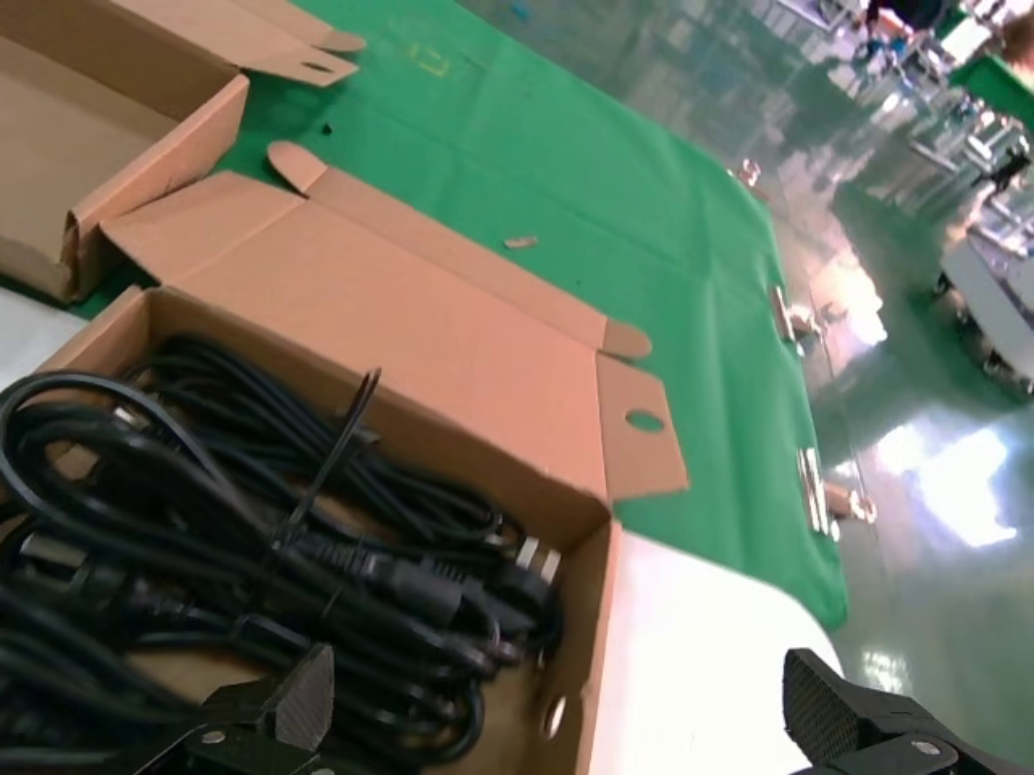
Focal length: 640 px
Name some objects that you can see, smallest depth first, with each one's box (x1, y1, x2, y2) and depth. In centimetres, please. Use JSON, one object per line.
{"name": "black power cable", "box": [0, 337, 562, 772], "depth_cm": 23.0}
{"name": "open cardboard box", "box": [44, 173, 688, 775], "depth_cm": 34.5}
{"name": "open cardboard box", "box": [0, 0, 362, 302], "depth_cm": 39.9}
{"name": "metal clamp", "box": [797, 447, 840, 541], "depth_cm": 51.1}
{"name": "green cloth", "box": [221, 0, 847, 628], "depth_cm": 58.0}
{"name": "metal clamp", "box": [769, 286, 797, 342], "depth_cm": 66.2}
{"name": "green cloth", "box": [950, 57, 1034, 131], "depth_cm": 422.5}

